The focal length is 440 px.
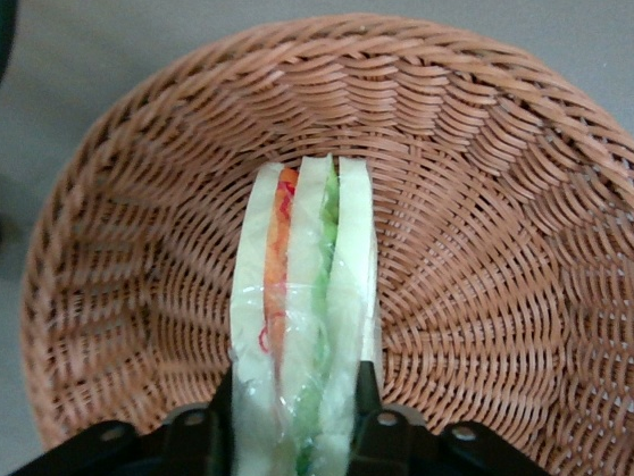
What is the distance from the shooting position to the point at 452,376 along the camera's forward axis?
220 millimetres

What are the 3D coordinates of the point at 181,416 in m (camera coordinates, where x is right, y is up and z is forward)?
(-0.036, -0.047, 0.118)

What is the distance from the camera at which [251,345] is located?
13.8cm

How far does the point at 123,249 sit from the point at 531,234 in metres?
0.196

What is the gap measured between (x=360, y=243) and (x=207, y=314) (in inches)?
4.48

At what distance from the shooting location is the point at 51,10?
9.15 inches

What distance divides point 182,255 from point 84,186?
60 millimetres

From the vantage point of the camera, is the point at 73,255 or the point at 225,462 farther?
the point at 73,255

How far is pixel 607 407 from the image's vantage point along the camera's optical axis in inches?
7.52

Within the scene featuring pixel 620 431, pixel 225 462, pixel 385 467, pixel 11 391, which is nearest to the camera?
pixel 385 467

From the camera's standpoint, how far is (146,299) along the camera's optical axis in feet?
0.787

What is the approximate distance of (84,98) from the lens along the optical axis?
238mm

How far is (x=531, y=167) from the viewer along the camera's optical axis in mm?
181

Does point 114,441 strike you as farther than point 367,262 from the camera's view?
No

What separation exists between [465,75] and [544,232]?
0.086 m

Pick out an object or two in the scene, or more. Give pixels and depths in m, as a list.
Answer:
- sandwich [307,292]: 0.145 m

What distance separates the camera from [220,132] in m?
0.201

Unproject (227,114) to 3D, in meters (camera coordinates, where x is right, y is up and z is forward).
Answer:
(-0.038, 0.053, 0.191)
